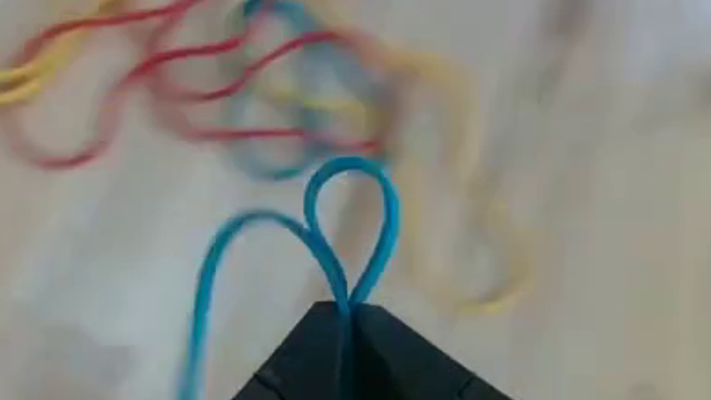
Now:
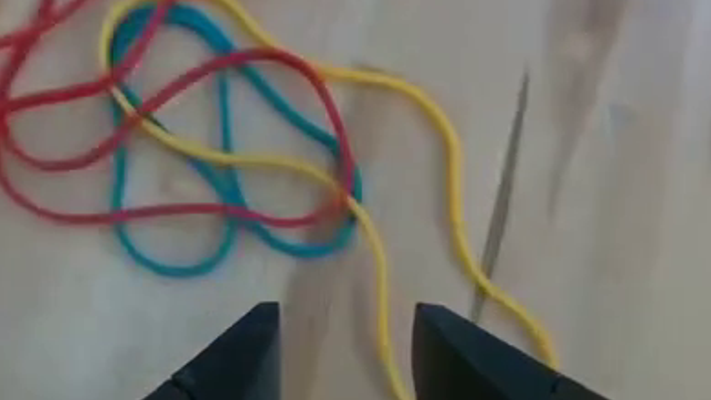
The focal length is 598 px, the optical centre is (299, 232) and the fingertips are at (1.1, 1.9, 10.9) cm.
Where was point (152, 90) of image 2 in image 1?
[260, 54]
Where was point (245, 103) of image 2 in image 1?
[321, 67]
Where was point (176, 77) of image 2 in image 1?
[276, 46]
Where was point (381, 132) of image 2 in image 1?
[409, 96]
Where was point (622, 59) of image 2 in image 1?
[581, 56]
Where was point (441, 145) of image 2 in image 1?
[451, 106]
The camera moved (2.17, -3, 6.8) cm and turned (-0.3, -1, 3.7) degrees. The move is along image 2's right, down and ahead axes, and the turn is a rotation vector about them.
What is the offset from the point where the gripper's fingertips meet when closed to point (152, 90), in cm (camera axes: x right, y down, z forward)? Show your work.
Match in image 1: (260, 54)
Lens distortion: small
With the camera's turn undone = (260, 54) rotated by (0.3, 1, -3.7) degrees = (259, 53)
Shift in x = 259 − 152 = 107 px
Pixels from centre = 259 − 299 = -40 px
Depth = (focal length × move right − pixels from centre × move ahead) ÷ shift = (598 × 2.17 − (-40) × 6.8) ÷ 107 = (1297.66 − (-272)) ÷ 107 = 1569.66 ÷ 107 = 14.7 cm
Right of the camera = (x − centre x) × depth ÷ focal length = (152 − 299) × 14.7 ÷ 598 = -3.6 cm
Down from the camera = (y − centre y) × depth ÷ focal length = (90 − 232) × 14.7 ÷ 598 = -3.5 cm
From the fingertips = (right, down, depth) − fingertips = (-3.6, -3.5, 14.7) − (1.1, 1.9, 10.9) = (-4.7, -5.4, 3.8) cm
Between the fingers? no
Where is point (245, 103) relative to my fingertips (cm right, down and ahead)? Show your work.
Match in image 1: (321, 67)
Lens distortion: small
With the camera's turn undone = (321, 67) rotated by (0.3, 1, -3.7) degrees = (321, 62)
Shift in x = 321 − 245 = 76 px
Pixels from centre = 321 − 299 = 22 px
Depth = (focal length × move right − pixels from centre × move ahead) ÷ shift = (598 × 2.17 − 22 × 6.8) ÷ 76 = (1297.66 − 149.6) ÷ 76 = 1148.06 ÷ 76 = 15.1 cm
Right of the camera = (x − centre x) × depth ÷ focal length = (245 − 299) × 15.1 ÷ 598 = -1.4 cm
Down from the camera = (y − centre y) × depth ÷ focal length = (103 − 232) × 15.1 ÷ 598 = -3.3 cm
From the fingertips = (right, down, depth) − fingertips = (-1.4, -3.3, 15.1) − (1.1, 1.9, 10.9) = (-2.5, -5.2, 4.2) cm
Between the fingers? no
